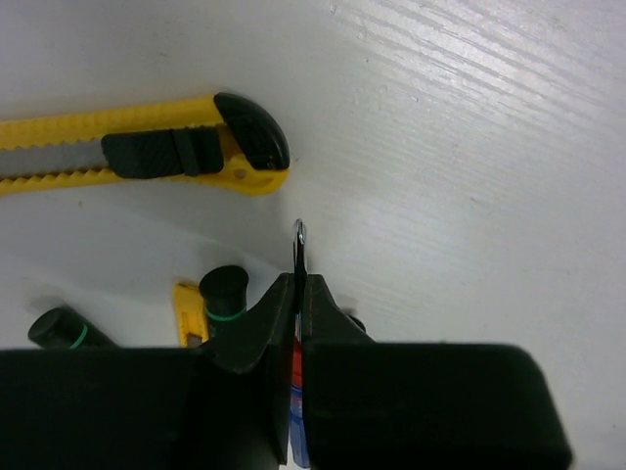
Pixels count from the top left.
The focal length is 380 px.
Nearer to camera: the yellow knife at <147, 152>, or pixel <116, 238>? -> the yellow knife at <147, 152>
Estimate the distance between the camera and pixel <459, 93>. -> It's 11.4 centimeters away.
Guess how far pixel <600, 420> is from the lens. -> Maybe 22.0 centimeters.
Pixel <157, 182> — depth? -> It's about 12.8 centimeters away.
Now determine: pixel <432, 240> or pixel <339, 134>, which is farther from the camera? -> Pixel <432, 240> is the farther one.
Pixel <116, 238> is how far from the yellow knife at <147, 152>? -> My estimate is 4.7 centimeters.
Tell me the distance between the camera and pixel <328, 86>. -> I'd estimate 11.2 centimeters.
Measure how far pixel <459, 93> and pixel <339, 134> are from each other. -> Estimated: 3.8 centimeters.
